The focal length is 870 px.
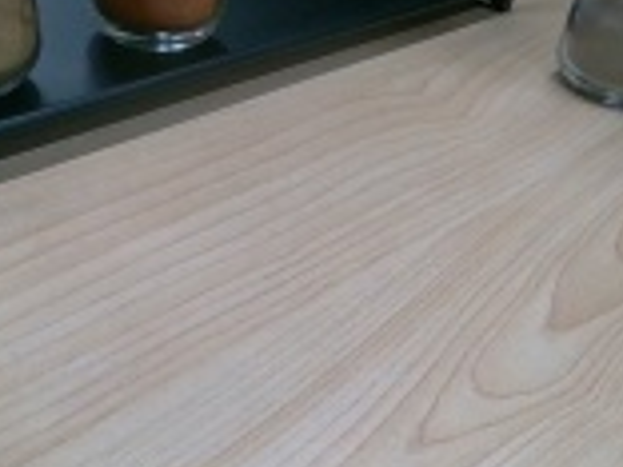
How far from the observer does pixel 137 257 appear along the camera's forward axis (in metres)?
0.265

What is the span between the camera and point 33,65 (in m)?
0.319

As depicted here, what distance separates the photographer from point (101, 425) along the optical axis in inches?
8.04

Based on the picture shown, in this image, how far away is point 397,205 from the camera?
319 mm

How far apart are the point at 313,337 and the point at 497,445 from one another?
0.189ft

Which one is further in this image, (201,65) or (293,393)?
(201,65)

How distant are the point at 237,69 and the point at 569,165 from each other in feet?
0.468

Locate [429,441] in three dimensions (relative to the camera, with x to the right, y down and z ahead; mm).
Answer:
(29, 53, 222)

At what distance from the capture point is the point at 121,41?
36.7 cm

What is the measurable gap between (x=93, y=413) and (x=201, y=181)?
12.1cm

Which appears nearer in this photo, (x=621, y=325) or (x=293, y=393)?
(x=293, y=393)

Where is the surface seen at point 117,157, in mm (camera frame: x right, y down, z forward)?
(-71, -28, 314)

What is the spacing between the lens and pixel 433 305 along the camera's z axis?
0.891ft

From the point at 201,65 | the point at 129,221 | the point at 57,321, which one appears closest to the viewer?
the point at 57,321

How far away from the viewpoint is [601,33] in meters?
0.409

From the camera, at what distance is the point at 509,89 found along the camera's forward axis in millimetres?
425

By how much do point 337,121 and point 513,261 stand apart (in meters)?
0.103

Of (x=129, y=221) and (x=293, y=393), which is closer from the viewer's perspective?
(x=293, y=393)

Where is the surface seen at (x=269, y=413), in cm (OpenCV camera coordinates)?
(-1.1, 4.6, 21.9)

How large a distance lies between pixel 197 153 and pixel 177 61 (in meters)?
0.059

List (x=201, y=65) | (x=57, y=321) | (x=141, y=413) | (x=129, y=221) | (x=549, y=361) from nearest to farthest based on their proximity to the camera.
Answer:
(x=141, y=413), (x=57, y=321), (x=549, y=361), (x=129, y=221), (x=201, y=65)

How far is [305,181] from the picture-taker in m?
0.322

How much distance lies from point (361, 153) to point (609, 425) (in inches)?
5.84
